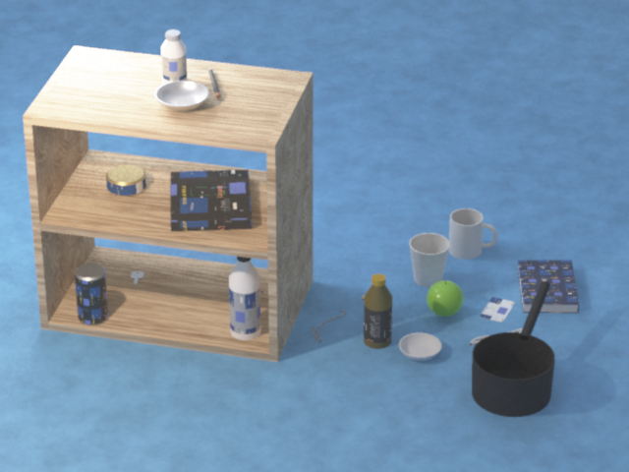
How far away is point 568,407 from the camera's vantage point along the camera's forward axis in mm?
4314

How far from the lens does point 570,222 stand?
16.147 feet

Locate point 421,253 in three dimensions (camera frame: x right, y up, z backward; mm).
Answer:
(235, -38, -4633)

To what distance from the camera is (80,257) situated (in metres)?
4.702

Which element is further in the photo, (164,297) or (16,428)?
(164,297)

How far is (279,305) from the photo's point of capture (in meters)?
4.395

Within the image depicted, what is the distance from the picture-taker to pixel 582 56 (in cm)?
563.6

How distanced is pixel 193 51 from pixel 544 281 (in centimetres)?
155.2

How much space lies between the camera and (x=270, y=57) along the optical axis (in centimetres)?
563.1

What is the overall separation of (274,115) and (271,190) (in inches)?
6.34

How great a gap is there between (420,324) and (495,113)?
978 mm

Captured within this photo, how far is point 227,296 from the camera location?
4627 mm

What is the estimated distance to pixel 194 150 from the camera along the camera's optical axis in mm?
5206

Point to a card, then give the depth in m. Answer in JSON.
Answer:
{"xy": [497, 310], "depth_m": 4.612}

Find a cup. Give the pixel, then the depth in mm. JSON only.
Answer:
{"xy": [428, 258], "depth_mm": 4635}

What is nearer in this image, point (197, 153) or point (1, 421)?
point (1, 421)

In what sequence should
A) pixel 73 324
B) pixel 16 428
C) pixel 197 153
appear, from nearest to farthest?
pixel 16 428, pixel 73 324, pixel 197 153

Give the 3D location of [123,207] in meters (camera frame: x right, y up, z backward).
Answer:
(-0.406, 0.059, -4.456)

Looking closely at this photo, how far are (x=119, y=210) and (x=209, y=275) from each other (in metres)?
0.340
